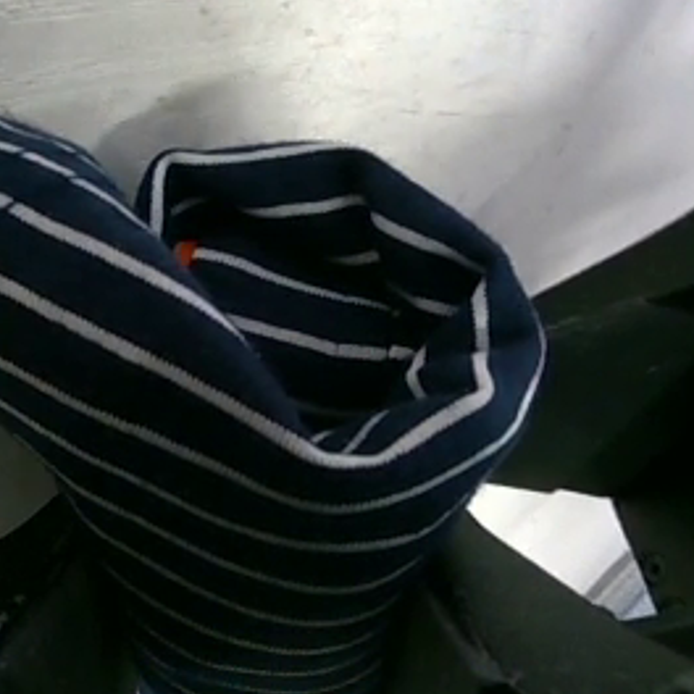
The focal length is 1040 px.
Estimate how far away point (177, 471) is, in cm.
8.9
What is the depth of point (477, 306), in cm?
10.8
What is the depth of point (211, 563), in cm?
9.5
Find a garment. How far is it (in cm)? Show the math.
Location: (269, 322)
Endpoints: (52, 474), (452, 210)
Apparent size = √((452 - 52)² + (474 - 210)²) = 479 px
True size ≈ 5.2 cm
Depth = focal length · true size / apparent size = 1040 · 5.2 / 479 = 11.3 cm
